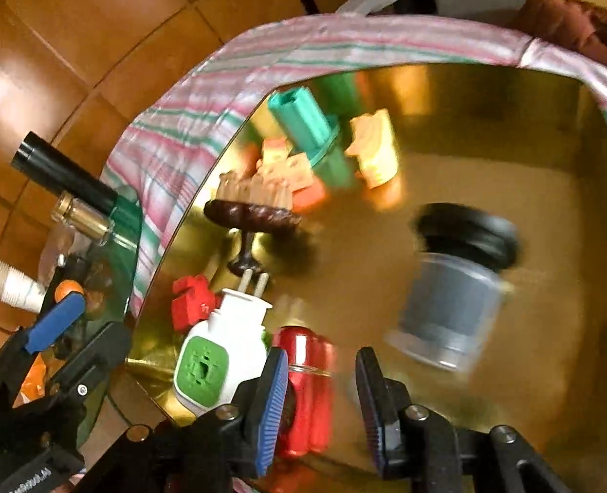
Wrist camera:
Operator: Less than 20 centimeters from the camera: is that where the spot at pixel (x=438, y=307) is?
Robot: yes
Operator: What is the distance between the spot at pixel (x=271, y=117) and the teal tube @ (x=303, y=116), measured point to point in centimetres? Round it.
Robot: Best guess: 6 centimeters.
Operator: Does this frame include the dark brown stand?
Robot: yes
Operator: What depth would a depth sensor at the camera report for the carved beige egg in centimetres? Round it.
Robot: I don't see a carved beige egg.
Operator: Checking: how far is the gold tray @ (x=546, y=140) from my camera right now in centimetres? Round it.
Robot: Roughly 16 centimeters.
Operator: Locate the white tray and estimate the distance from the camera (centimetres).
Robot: I can't tell, because I don't see any white tray.
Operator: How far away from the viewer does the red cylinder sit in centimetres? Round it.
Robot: About 14 centimeters.
